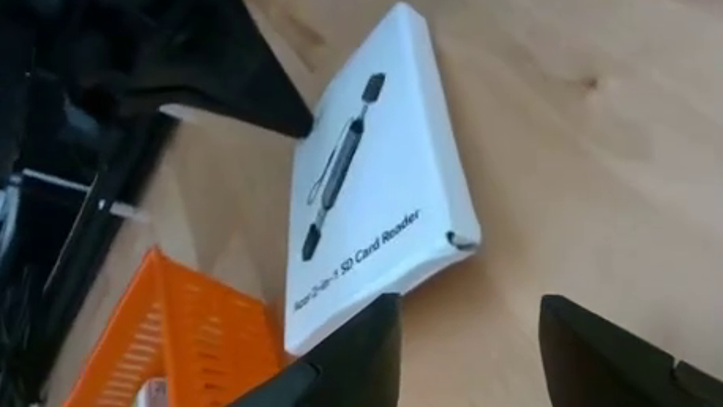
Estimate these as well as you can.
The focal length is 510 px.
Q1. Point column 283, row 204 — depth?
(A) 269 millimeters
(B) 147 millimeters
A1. (A) 269 millimeters

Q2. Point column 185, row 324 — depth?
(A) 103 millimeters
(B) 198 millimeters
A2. (B) 198 millimeters

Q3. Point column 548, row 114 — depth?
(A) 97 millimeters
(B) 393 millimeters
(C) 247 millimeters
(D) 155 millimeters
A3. (D) 155 millimeters

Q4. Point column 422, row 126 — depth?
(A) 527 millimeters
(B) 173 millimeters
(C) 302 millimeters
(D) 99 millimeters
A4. (B) 173 millimeters

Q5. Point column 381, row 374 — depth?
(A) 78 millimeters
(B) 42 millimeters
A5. (A) 78 millimeters

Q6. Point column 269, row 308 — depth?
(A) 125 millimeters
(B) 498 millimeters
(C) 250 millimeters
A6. (C) 250 millimeters

